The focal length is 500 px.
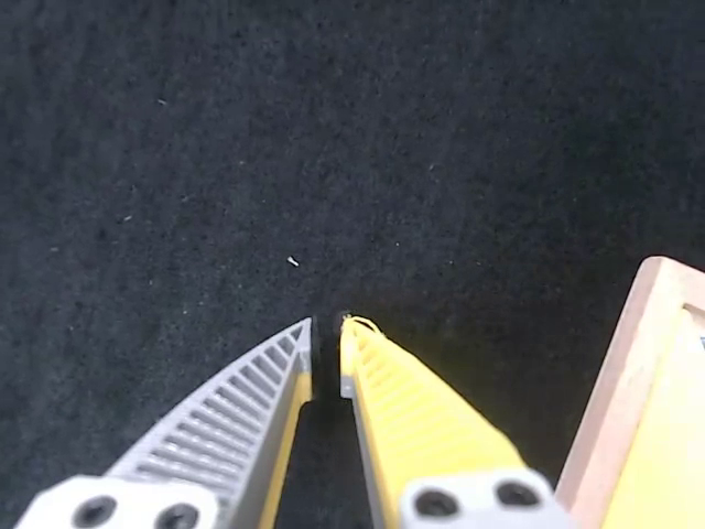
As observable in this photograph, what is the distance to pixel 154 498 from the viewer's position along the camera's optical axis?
0.230 ft

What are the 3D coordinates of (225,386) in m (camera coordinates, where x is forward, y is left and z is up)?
(0.101, 0.023, -0.026)

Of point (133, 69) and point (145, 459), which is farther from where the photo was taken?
point (133, 69)

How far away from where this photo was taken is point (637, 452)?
131 mm

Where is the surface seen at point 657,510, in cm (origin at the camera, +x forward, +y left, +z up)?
(13.1, -8.3, -6.6)

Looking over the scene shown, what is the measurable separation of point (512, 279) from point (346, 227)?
0.158 feet

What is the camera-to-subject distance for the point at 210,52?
0.448 ft

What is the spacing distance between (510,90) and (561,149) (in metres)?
0.022

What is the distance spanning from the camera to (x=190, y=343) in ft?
0.438

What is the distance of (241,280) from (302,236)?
20mm

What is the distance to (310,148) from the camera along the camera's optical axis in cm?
13.7

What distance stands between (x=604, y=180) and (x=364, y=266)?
0.236ft

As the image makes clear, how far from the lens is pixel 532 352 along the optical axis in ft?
0.454

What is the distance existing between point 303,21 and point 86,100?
0.062 m

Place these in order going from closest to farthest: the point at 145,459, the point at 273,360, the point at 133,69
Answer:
the point at 145,459 < the point at 273,360 < the point at 133,69

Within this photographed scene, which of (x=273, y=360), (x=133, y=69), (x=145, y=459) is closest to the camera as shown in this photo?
(x=145, y=459)

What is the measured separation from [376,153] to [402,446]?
0.261 ft

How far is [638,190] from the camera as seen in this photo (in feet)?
0.466

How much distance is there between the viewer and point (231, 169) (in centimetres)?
13.6

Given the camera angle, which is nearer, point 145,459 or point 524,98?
point 145,459

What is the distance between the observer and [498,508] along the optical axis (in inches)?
2.81

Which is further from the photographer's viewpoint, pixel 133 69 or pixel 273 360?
pixel 133 69

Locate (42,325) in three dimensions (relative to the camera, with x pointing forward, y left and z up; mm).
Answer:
(132, 78, -18)
